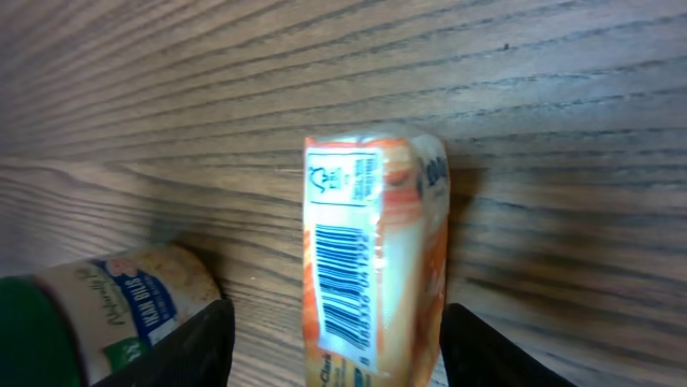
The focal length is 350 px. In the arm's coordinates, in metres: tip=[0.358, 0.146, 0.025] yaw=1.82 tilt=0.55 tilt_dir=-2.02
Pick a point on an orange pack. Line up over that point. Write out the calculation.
Orange pack: at (375, 247)
Spot straight below the gripper: (339, 320)
Gap right in the image ≈ 0.016 m
Gap up in the image ≈ 0.026 m
Image right, in the arm's axes = (cos(yaw), sin(yaw)) = (cos(1.82), sin(1.82)) = (-0.247, 0.969)
Image up, in the arm's axes = (-sin(yaw), cos(yaw)) = (-0.969, -0.247)
Move = gap right × image right + gap up × image up = 0.016 × (-0.247, 0.969) + 0.026 × (-0.969, -0.247) = (-0.029, 0.009) m
New position = tip + move = (0.358, 0.146) + (-0.029, 0.009) = (0.329, 0.155) m
Length of the move = √((-0.029)² + 0.009²) = 0.030 m
Lined up to begin with (within 0.02 m)? 0.030 ≥ 0.02, so no
